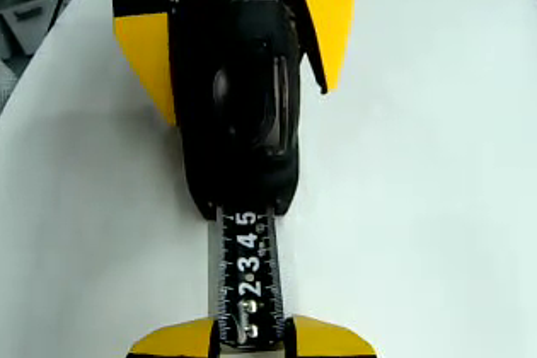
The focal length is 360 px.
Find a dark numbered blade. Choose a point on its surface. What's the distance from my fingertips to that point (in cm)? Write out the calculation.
Where the fingertips would meet: pixel (264, 305), depth ≈ 12.5 cm
Dark numbered blade: pixel (251, 295), depth ≈ 12.0 cm
Forward = object depth − fingertip depth = 12.0 − 12.5 = -0.5 cm
Right of the fingertips ≈ -0.5 cm
Down from the fingertips ≈ -0.7 cm
Distance = √(forward² + right² + down²) = √((-0.5)² + (-0.5)² + (-0.7)²) = 1.0 cm
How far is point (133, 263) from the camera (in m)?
0.14
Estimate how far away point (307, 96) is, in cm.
20.8
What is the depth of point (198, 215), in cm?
15.9
